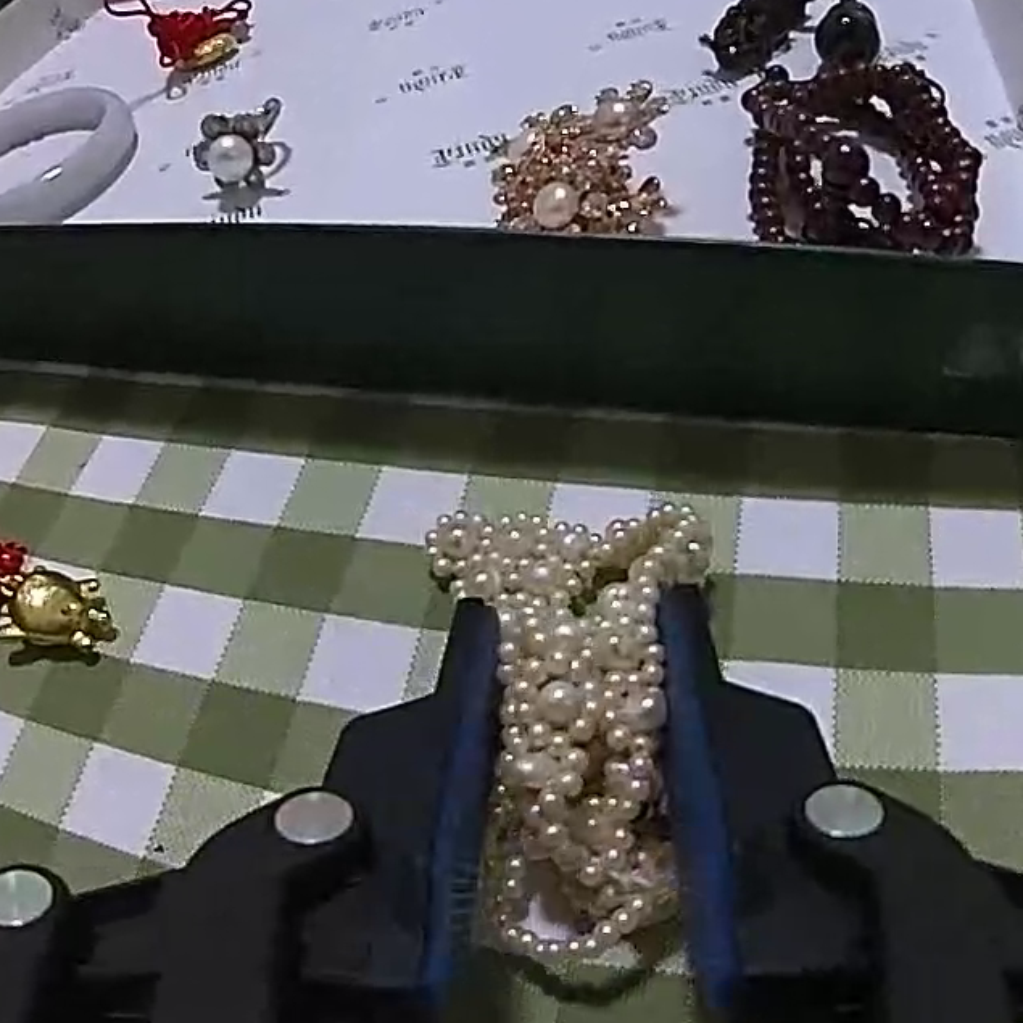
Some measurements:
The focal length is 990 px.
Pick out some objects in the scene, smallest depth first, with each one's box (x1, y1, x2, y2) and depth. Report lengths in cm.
1. dark red bead bracelet: [741, 58, 981, 255], 19.5 cm
2. silver brooch: [190, 98, 288, 190], 21.5 cm

